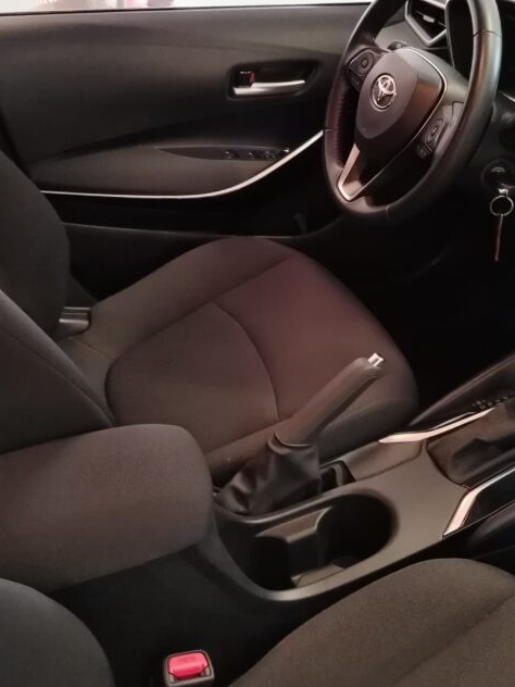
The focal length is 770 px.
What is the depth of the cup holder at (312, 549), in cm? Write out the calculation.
Edge pixels: (248, 572), (393, 511)
True size ≈ 17.3 cm
Apparent size = √((393 − 248)² + (572 − 511)²) = 157 px
Distance from the camera = focal length × true size ÷ apparent size = 770 × 17.3 ÷ 157 = 84.8 cm
